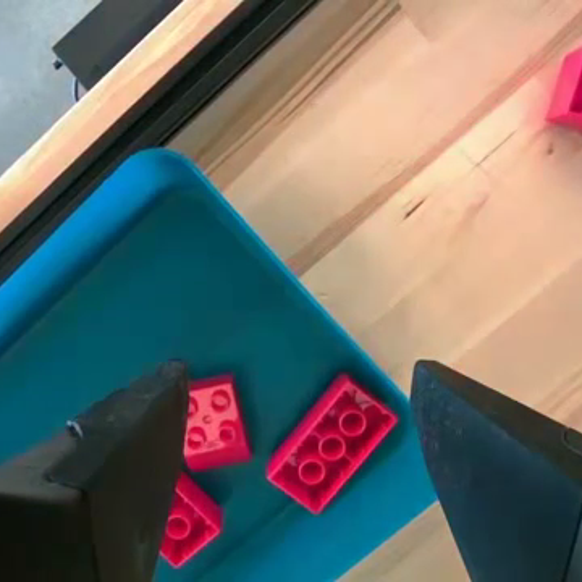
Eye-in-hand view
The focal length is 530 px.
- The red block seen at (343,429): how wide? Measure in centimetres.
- 3.7 cm.
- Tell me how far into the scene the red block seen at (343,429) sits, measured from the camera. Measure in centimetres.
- 26.1 cm.
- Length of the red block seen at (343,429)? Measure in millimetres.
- 65 mm.
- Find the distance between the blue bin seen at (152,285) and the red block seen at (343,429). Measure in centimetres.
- 12.2 cm.
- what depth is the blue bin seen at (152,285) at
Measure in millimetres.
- 274 mm.
